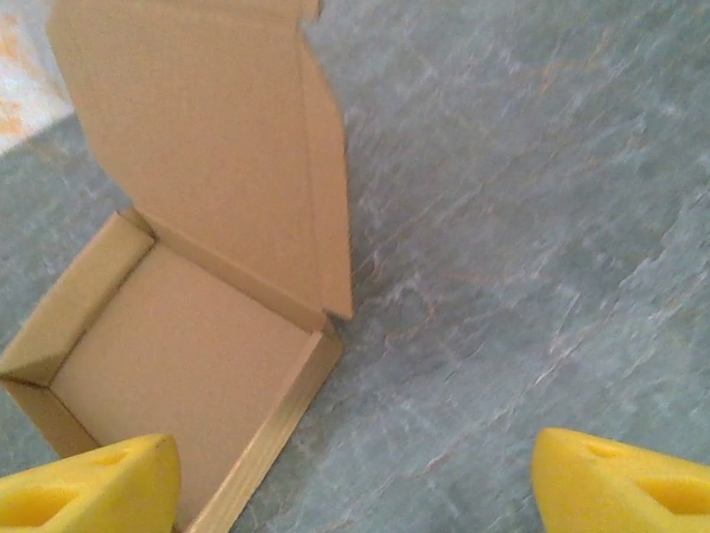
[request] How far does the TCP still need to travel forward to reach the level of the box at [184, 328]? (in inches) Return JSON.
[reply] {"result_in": 8.3}
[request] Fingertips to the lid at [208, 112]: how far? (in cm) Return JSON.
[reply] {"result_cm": 17.7}
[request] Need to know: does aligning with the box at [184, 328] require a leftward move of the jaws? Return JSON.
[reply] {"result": true}
